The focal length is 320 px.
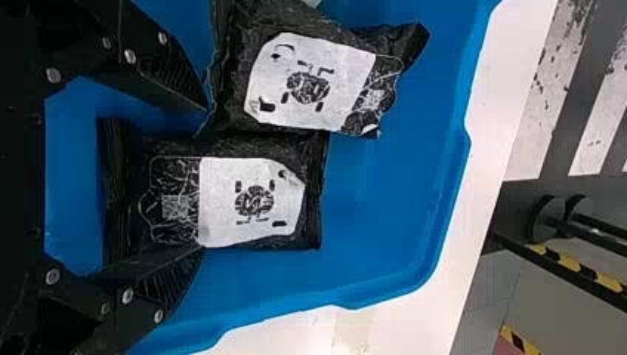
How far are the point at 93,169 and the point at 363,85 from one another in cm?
16.1

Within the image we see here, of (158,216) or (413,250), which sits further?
(413,250)

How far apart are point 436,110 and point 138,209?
194 millimetres

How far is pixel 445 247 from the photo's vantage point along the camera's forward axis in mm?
363

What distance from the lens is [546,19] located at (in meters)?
0.32

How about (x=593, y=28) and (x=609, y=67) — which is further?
(x=609, y=67)

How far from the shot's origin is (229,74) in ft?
0.55

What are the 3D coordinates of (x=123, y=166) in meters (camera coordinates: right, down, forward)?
(-0.105, -0.005, 0.175)

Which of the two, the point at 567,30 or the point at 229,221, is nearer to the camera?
the point at 229,221

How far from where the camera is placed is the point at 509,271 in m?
2.05

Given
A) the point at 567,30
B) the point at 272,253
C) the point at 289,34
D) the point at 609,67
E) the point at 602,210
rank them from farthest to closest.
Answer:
1. the point at 602,210
2. the point at 609,67
3. the point at 567,30
4. the point at 272,253
5. the point at 289,34

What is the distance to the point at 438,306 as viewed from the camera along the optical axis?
0.40 meters

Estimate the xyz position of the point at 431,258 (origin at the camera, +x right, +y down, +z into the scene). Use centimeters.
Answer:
(8.7, 6.1, 23.6)

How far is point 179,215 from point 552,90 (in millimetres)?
2023

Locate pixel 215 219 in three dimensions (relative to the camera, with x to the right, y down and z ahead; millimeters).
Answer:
(-57, 25, 186)

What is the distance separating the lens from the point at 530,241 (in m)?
2.05

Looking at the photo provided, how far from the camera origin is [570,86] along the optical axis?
1703mm

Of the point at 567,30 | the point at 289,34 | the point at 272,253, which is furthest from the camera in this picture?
the point at 567,30

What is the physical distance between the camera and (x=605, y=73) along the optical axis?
181.1 cm

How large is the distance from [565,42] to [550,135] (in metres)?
0.49

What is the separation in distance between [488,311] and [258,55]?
2477 millimetres

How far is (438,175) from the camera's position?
0.22m

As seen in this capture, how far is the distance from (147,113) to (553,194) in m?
2.44
